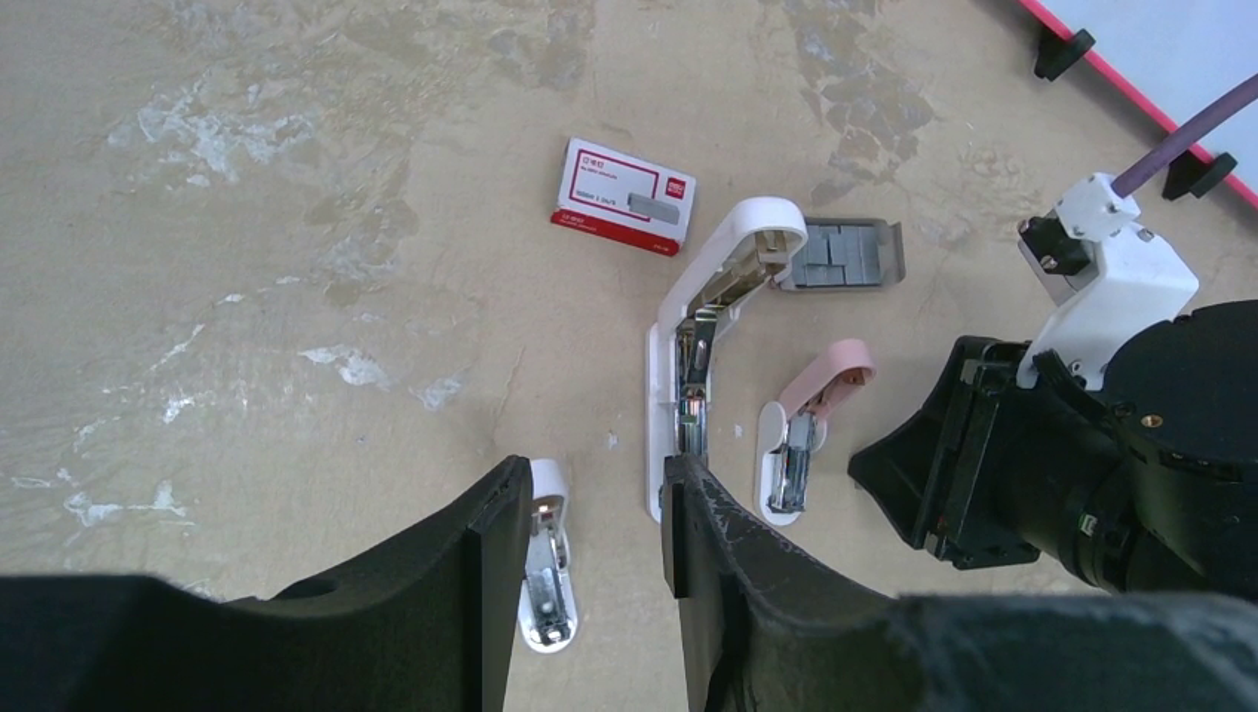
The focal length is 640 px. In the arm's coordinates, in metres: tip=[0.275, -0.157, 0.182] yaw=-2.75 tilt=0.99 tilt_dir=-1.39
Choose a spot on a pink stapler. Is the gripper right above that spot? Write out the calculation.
Pink stapler: pixel (792, 429)
Going straight down, the gripper lands at: (511, 455)
Offset right in the picture ≈ 0.142 m
Offset up in the picture ≈ 0.014 m
Picture right, in the arm's axes = (cos(yaw), sin(yaw)) = (cos(-2.75), sin(-2.75)) = (-0.924, -0.382)
Picture up, in the arm's axes = (-sin(yaw), cos(yaw)) = (0.382, -0.924)
Move = offset right × picture right + offset up × picture up = 0.142 × (-0.924, -0.382) + 0.014 × (0.382, -0.924) = (-0.126, -0.067) m
Goal = tip + move = (0.275, -0.157) + (-0.126, -0.067) = (0.149, -0.224) m
Distance to move = √((-0.126)² + (-0.067)²) = 0.143 m
Lined up (within 0.02 m)? 0.143 ≥ 0.02, so no
